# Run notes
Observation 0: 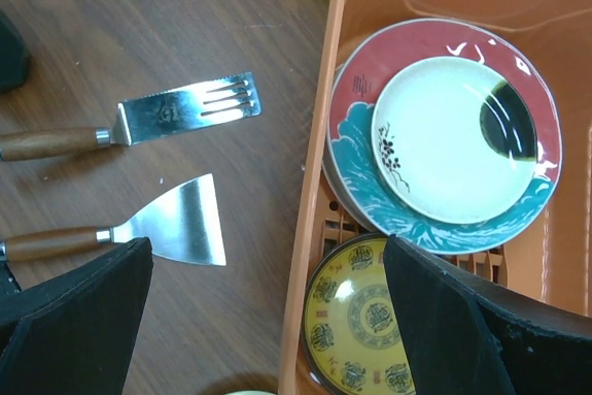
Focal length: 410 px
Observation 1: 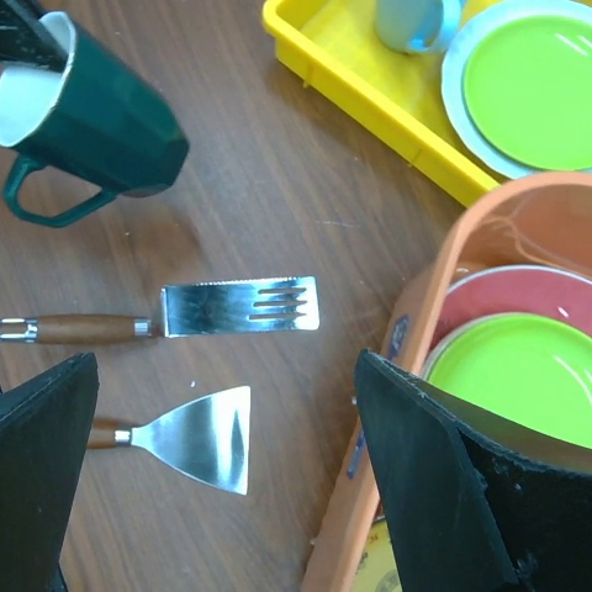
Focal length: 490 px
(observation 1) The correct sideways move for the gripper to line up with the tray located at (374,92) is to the right.
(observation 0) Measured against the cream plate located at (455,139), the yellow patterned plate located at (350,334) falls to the left in the image.
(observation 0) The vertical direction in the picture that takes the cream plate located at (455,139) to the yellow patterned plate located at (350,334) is down.
